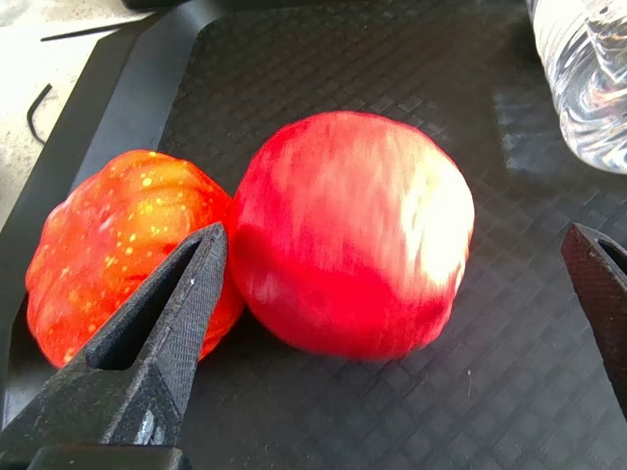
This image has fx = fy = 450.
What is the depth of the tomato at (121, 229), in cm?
15.3
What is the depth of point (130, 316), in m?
0.084
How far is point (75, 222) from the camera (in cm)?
15.8
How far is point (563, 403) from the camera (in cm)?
16.7
